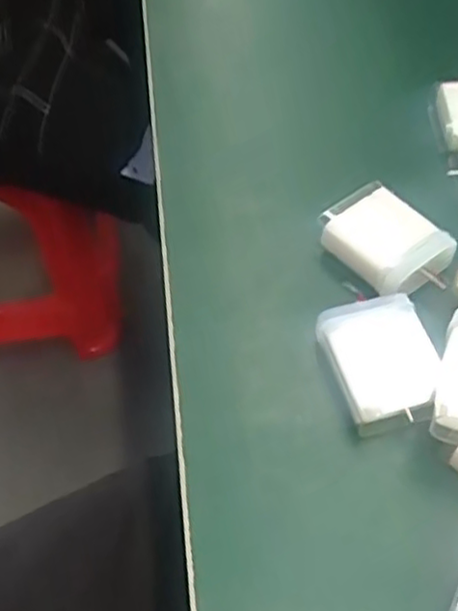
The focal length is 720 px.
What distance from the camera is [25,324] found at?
1.107 m

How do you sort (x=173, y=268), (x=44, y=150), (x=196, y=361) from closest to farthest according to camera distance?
(x=196, y=361) → (x=173, y=268) → (x=44, y=150)

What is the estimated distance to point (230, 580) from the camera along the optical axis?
9.75 inches

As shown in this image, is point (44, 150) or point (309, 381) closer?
point (309, 381)

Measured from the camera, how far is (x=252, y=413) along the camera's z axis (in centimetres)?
28.9

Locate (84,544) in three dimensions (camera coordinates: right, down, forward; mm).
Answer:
(-84, 139, 420)

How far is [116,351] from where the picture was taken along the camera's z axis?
1.153 m

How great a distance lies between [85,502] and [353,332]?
0.798ft

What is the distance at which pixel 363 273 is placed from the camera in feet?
1.043

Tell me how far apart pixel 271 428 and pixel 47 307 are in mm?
861

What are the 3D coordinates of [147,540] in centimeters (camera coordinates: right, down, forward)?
(-4.7, 13.6, 41.6)

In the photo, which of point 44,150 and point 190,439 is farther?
point 44,150

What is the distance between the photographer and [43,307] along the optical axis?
1096mm

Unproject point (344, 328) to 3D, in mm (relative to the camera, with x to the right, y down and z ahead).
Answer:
(47, 9, 290)

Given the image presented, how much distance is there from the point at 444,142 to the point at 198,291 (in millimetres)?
158

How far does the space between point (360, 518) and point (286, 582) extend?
0.121 ft

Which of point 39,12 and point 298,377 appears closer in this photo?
point 298,377

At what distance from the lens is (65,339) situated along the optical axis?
113.0 cm

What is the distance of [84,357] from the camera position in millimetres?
1157

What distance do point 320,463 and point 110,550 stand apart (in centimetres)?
19.3

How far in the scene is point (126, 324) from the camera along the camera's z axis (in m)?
1.112

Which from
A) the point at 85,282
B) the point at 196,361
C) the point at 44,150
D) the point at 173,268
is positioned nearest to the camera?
the point at 196,361

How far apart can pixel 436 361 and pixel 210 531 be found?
0.106 metres
